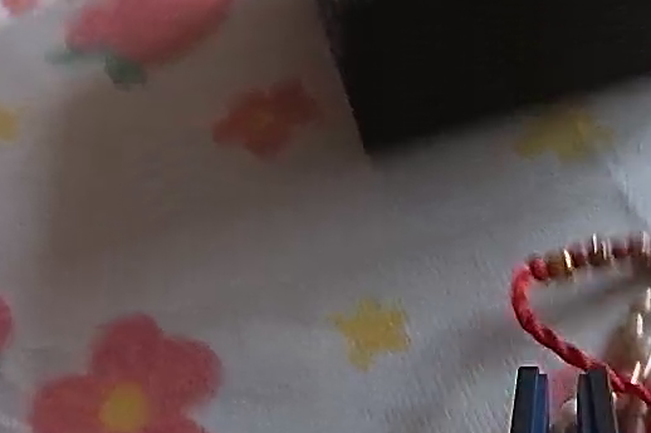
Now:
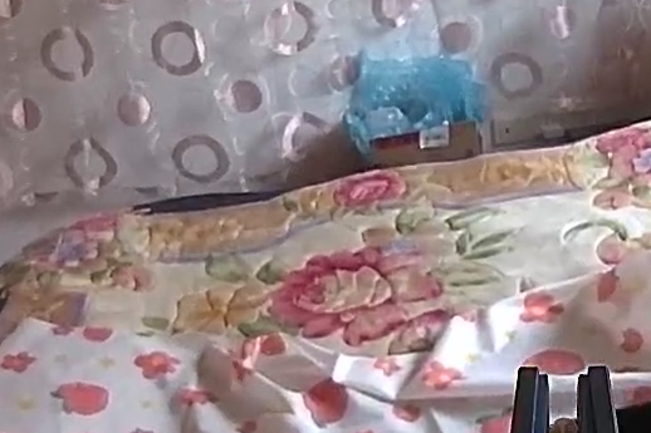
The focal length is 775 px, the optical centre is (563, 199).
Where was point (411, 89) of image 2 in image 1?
out of view
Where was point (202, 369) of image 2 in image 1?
out of view
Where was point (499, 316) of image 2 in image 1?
out of view
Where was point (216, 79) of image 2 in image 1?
out of view
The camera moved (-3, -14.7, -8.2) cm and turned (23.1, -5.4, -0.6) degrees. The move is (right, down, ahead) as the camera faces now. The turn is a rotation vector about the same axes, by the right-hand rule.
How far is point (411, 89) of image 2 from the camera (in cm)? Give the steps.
In image 1: out of view, so can't triangulate
Depth ≈ 209.5 cm
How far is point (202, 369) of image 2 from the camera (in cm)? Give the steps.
In image 1: out of view, so can't triangulate
Depth ≈ 94.5 cm
